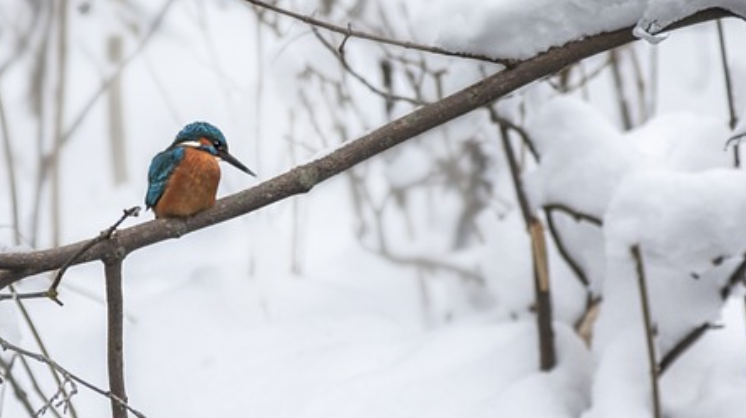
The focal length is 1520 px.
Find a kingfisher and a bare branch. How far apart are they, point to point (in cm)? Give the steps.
Kingfisher: at (189, 172), depth ~ 144.1 cm
Bare branch: at (363, 34), depth ~ 136.3 cm
Gap across the image ~ 20.5 cm
Depth gap = 144.1 - 136.3 = 7.8 cm
Distance = sqrt(gap across the image**2 + depth gap**2) = sqrt(20.5**2 + 7.8**2) = 21.9 cm
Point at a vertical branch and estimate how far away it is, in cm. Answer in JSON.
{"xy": [538, 254], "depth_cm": 189.7}
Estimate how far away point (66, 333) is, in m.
2.067
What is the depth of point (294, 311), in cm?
217.4
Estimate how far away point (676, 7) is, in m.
1.407
